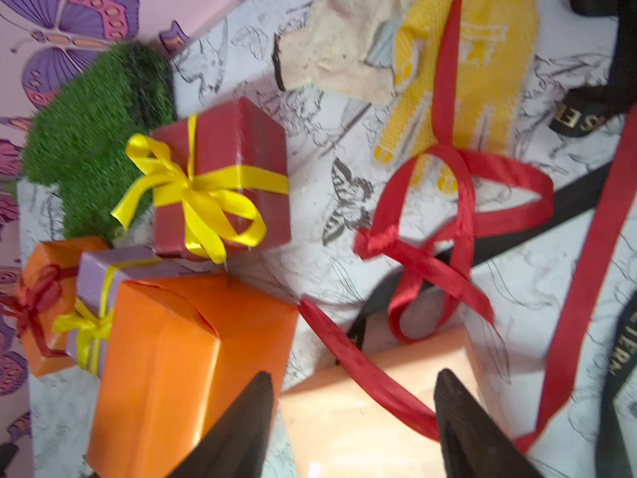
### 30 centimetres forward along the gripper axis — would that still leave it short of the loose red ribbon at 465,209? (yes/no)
No.

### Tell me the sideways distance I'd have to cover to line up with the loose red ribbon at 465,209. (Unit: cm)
Right 9.8 centimetres.

